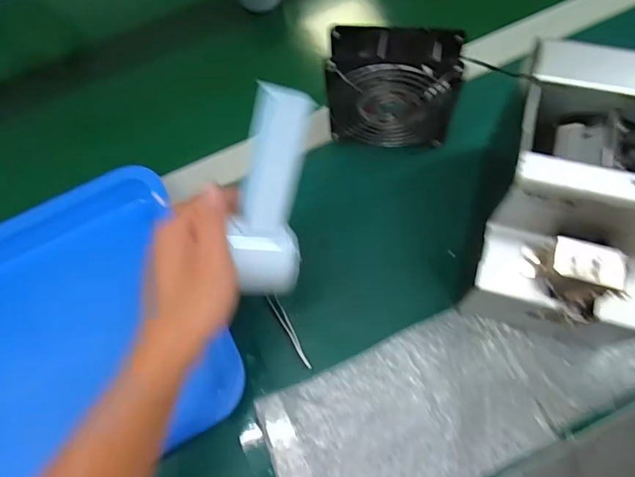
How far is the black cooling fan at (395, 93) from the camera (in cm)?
41.5
